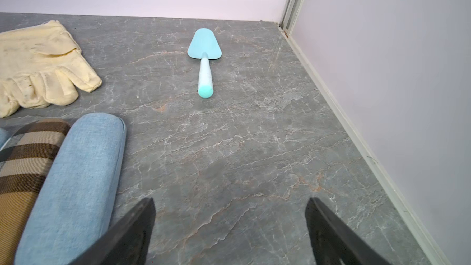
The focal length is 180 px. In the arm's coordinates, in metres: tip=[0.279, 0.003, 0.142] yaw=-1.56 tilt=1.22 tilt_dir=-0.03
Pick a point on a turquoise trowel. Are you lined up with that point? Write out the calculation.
Turquoise trowel: pixel (205, 61)
Spot straight below the gripper: (216, 249)
Offset right in the picture ≈ -0.039 m
Offset up in the picture ≈ 0.289 m
Picture right, in the arm's axes = (cos(yaw), sin(yaw)) = (cos(-1.56), sin(-1.56)) = (0.011, -1.000)
Picture up, in the arm's axes = (-sin(yaw), cos(yaw)) = (1.000, 0.011)
Move = offset right · picture right + offset up · picture up = -0.039 · (0.011, -1.000) + 0.289 · (1.000, 0.011) = (0.289, 0.042) m
New position = tip + move = (0.279, 0.003) + (0.289, 0.042) = (0.568, 0.045) m
Length of the move = √(0.289² + 0.042²) = 0.292 m
Lined up (within 0.02 m)? 0.292 ≥ 0.02, so no
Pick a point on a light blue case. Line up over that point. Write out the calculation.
Light blue case: pixel (78, 187)
Spot straight below the gripper: (216, 249)
Offset right in the picture ≈ -0.149 m
Offset up in the picture ≈ 0.043 m
Picture right, in the arm's axes = (cos(yaw), sin(yaw)) = (cos(-1.56), sin(-1.56)) = (0.011, -1.000)
Picture up, in the arm's axes = (-sin(yaw), cos(yaw)) = (1.000, 0.011)
Move = offset right · picture right + offset up · picture up = -0.149 · (0.011, -1.000) + 0.043 · (1.000, 0.011) = (0.041, 0.149) m
New position = tip + move = (0.279, 0.003) + (0.041, 0.149) = (0.320, 0.152) m
Length of the move = √(0.041² + 0.149²) = 0.155 m
Lined up to begin with (within 0.02 m)? 0.155 ≥ 0.02, so no
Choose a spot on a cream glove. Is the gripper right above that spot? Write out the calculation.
Cream glove: pixel (33, 64)
Spot straight below the gripper: (216, 249)
Offset right in the picture ≈ -0.347 m
Offset up in the picture ≈ 0.247 m
Picture right, in the arm's axes = (cos(yaw), sin(yaw)) = (cos(-1.56), sin(-1.56)) = (0.011, -1.000)
Picture up, in the arm's axes = (-sin(yaw), cos(yaw)) = (1.000, 0.011)
Move = offset right · picture right + offset up · picture up = -0.347 · (0.011, -1.000) + 0.247 · (1.000, 0.011) = (0.243, 0.350) m
New position = tip + move = (0.279, 0.003) + (0.243, 0.350) = (0.522, 0.353) m
Length of the move = √(0.243² + 0.350²) = 0.426 m
Lined up (within 0.02 m)? 0.426 ≥ 0.02, so no
